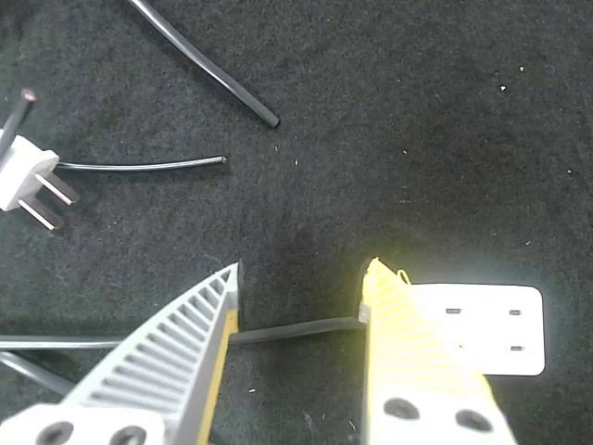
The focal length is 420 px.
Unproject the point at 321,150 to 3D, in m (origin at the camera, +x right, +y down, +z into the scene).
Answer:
(0.014, -0.026, 0.167)

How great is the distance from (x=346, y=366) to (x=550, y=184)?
0.113 meters

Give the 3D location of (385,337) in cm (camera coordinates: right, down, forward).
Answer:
(2.3, 2.7, 9.5)

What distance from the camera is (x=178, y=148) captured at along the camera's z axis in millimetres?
161

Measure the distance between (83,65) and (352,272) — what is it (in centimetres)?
13.0

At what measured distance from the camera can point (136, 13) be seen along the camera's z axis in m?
0.169

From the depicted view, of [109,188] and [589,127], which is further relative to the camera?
[589,127]

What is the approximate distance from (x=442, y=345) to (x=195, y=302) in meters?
0.060

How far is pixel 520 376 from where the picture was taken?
0.525 feet

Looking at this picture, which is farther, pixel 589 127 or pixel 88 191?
pixel 589 127

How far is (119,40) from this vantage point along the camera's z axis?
166 millimetres

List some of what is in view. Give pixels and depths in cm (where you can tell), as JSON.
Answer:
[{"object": "thin black cable", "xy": [288, 328]}, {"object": "socket", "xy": [486, 328], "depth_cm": 14.5}]

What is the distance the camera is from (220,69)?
0.168 meters

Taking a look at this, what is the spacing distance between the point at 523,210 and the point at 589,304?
4.5 centimetres

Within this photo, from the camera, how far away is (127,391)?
0.080 m

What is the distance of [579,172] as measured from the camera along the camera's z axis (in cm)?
17.7

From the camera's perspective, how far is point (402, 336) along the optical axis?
0.314 ft
